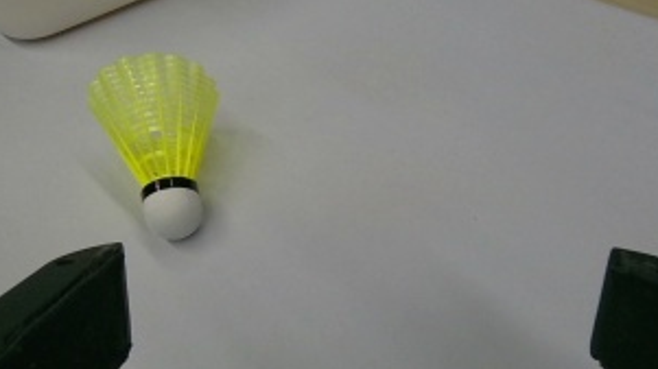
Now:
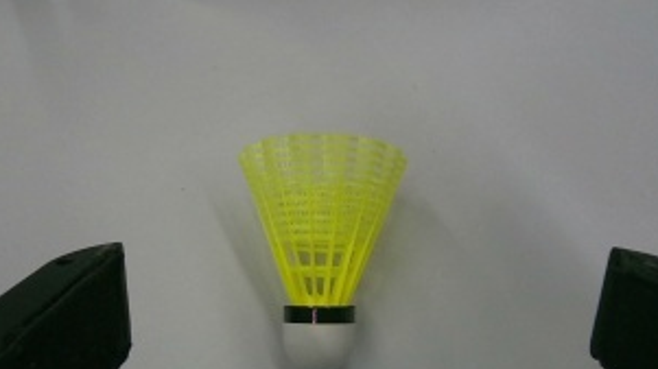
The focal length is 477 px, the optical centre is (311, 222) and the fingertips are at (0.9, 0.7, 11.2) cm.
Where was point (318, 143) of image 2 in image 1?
[136, 62]
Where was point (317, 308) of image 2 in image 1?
[161, 180]
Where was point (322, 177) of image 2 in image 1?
[145, 87]
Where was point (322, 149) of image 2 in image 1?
[140, 67]
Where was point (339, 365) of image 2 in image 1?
[190, 223]
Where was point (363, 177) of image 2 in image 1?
[176, 83]
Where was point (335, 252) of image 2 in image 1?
[167, 139]
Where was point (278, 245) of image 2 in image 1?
[125, 147]
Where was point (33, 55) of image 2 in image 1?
out of view
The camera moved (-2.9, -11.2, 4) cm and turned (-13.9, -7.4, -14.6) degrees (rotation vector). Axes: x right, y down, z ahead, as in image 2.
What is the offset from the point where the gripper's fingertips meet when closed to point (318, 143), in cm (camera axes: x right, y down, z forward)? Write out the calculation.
Match in image 1: (136, 62)
Lens distortion: small
With the camera's turn undone = (136, 62) rotated by (13.9, 7.4, 14.6) degrees = (250, -109)
Shift in y = -109 - 143 = -252 px
Pixels from centre = -109 - 222 = -331 px
Depth = (focal length × move down - pixels from centre × move ahead) / shift = (477 × (-11.2) - (-331) × 4) / (-252) = (-5342.4 - (-1324)) / (-252) = -4018.4 / (-252) = 15.9 cm
Right of the camera = (x - centre x) × depth / focal length = (318 - 311) × 15.9 / 477 = 0.2 cm
Down from the camera = (y - centre y) × depth / focal length = (143 - 222) × 15.9 / 477 = -2.6 cm
From the fingertips = (right, down, depth) - fingertips = (0.2, -2.6, 15.9) - (0.9, 0.7, 11.2) = (-0.7, -3.3, 4.7) cm
Is that point where the fingertips would close? no
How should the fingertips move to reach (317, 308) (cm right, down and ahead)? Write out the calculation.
Match in image 1: (161, 180)
Lens distortion: small
With the camera's turn undone = (161, 180) rotated by (13.9, 7.4, 14.6) degrees = (250, 32)
Shift in y = 32 - 308 = -276 px
Pixels from centre = 32 - 222 = -190 px
Depth = (focal length × move down - pixels from centre × move ahead) / shift = (477 × (-11.2) - (-190) × 4) / (-276) = (-5342.4 - (-760)) / (-276) = -4582.4 / (-276) = 16.6 cm
Right of the camera = (x - centre x) × depth / focal length = (317 - 311) × 16.6 / 477 = 0.2 cm
Down from the camera = (y - centre y) × depth / focal length = (308 - 222) × 16.6 / 477 = 3.0 cm
From the fingertips = (right, down, depth) - fingertips = (0.2, 3.0, 16.6) - (0.9, 0.7, 11.2) = (-0.7, 2.3, 5.4) cm
Is that point where the fingertips would close? no
